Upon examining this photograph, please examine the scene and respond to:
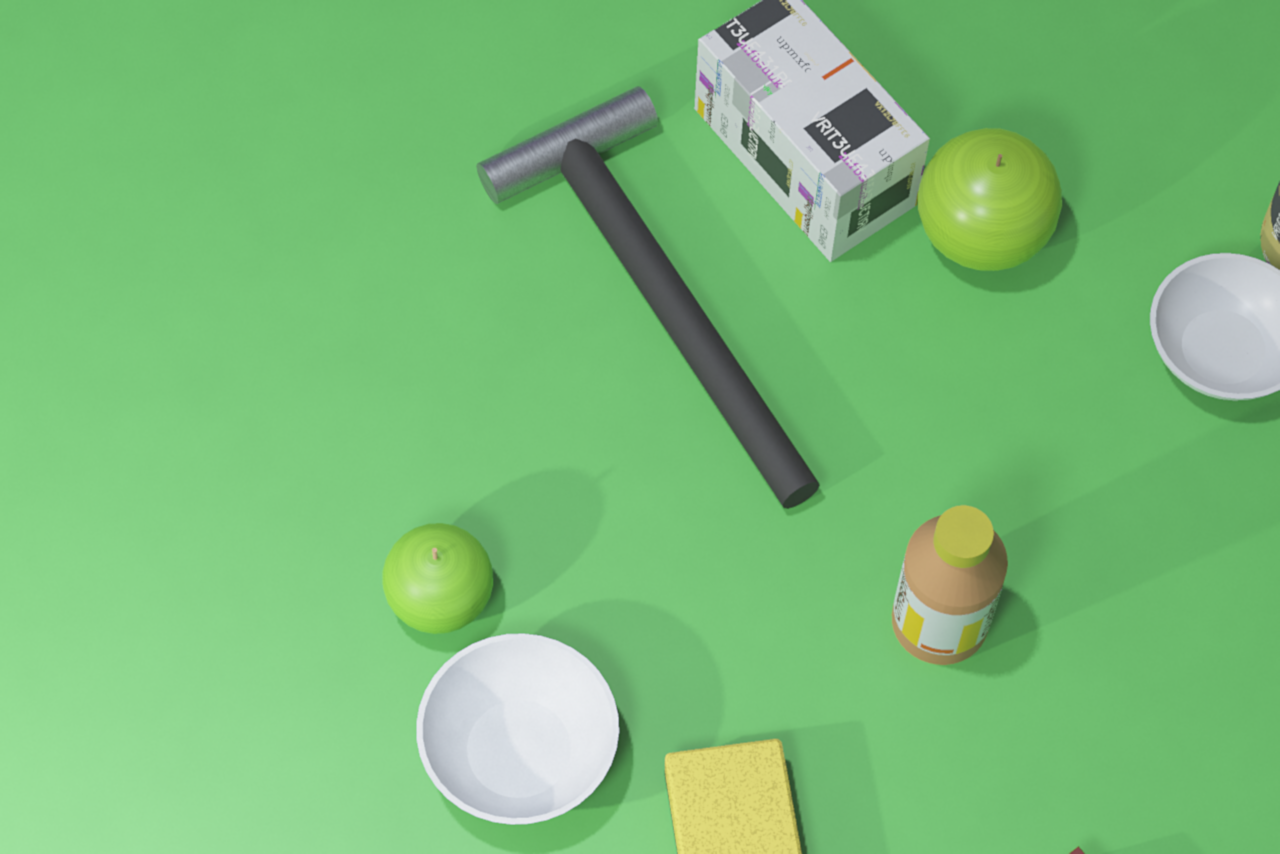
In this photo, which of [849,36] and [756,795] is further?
[849,36]

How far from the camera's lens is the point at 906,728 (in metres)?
1.612

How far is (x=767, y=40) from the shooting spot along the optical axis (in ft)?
5.640

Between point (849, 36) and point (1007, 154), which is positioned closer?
point (1007, 154)

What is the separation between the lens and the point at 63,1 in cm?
181.6

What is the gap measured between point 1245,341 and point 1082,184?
140mm

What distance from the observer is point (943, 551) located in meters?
1.533

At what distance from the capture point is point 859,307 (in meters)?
1.729

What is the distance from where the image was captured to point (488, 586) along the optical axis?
1.607 metres

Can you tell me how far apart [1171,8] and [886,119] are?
243 mm

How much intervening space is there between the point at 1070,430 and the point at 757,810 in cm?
30.5

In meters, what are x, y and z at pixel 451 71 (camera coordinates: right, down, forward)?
(-0.115, -0.217, 1.797)

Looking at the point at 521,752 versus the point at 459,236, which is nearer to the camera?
the point at 521,752

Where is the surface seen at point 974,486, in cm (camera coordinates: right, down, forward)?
(19.1, 3.4, 167.8)

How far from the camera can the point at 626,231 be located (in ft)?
5.643

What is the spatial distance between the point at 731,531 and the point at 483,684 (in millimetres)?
170

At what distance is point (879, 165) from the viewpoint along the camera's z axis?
5.519ft
